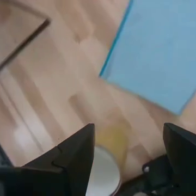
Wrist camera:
1. Up or down, going by the wrist camera, to point the end effector at the white mug located at 103,174? Tell me briefly.
Down, in its own frame.
2. Quick one: lateral offset from the jaws to the flat light-blue cloth located at 176,52, in m? No need to be exact. Answer in a sentence.
It's 0.10m right.
3. How far left or right of the fingertips is the white mug located at 103,174, in m? No need to be exact. Tell me briefly.
Probably 0.02m left.
4. In the approach direction, what's the distance between the fingertips and the flat light-blue cloth located at 176,52, in m? No need to be exact. Tell me briefly.
About 0.22m.
5. How far does the arm still need to advance before the fingertips are even with the white mug located at 103,174, in m? No need to be exact. Tell me briefly.
0.09m or so.
